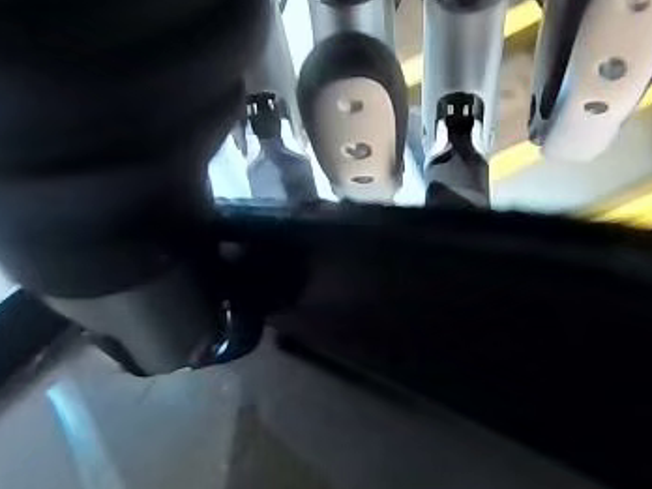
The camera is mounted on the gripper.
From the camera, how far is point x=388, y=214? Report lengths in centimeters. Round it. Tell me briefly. Approximately 7 centimetres.
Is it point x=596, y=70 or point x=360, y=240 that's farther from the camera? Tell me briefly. It would be point x=596, y=70.
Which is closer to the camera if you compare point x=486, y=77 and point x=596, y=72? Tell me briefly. Going with point x=596, y=72.
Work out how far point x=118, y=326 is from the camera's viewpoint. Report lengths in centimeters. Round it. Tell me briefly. About 8 centimetres from the camera.
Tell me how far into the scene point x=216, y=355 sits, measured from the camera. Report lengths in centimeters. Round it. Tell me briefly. I'd estimate 9 centimetres.
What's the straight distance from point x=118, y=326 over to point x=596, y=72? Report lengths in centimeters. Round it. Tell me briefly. Approximately 9 centimetres.
